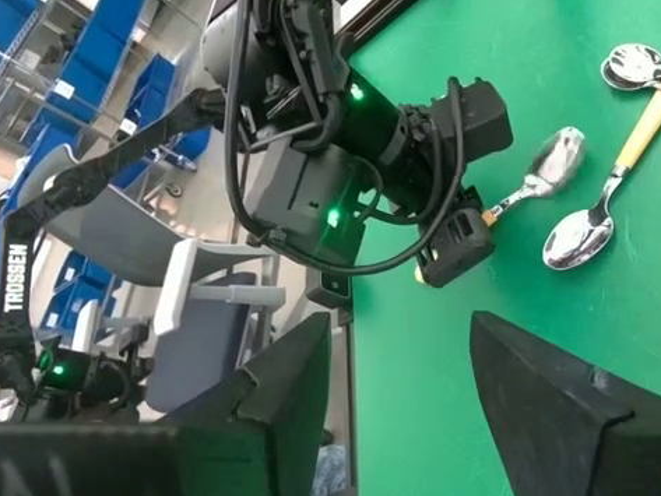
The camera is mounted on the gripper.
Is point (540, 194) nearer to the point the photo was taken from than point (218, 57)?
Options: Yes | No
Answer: No
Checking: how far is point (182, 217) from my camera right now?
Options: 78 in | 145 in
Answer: 145 in
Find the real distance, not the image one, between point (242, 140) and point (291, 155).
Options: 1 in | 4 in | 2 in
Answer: 2 in
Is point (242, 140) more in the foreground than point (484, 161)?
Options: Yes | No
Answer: Yes
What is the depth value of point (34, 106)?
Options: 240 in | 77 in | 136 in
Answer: 136 in
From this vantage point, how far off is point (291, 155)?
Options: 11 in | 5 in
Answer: 11 in
